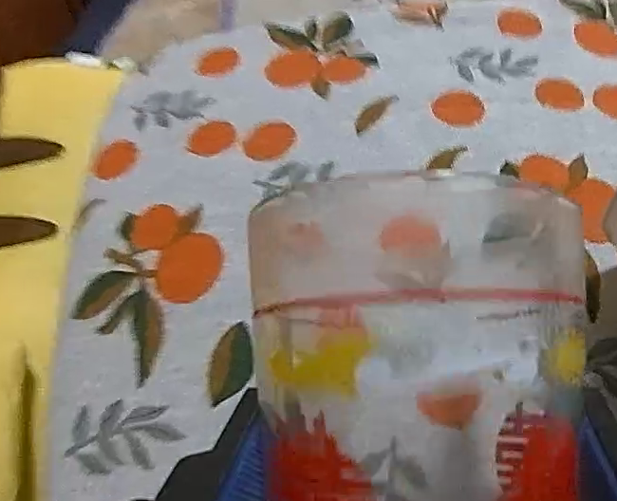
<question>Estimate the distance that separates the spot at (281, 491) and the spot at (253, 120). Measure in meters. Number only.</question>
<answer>0.164</answer>
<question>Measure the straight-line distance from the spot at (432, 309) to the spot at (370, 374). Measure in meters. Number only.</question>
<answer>0.013</answer>
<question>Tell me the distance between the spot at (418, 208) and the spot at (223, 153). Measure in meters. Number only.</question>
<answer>0.149</answer>
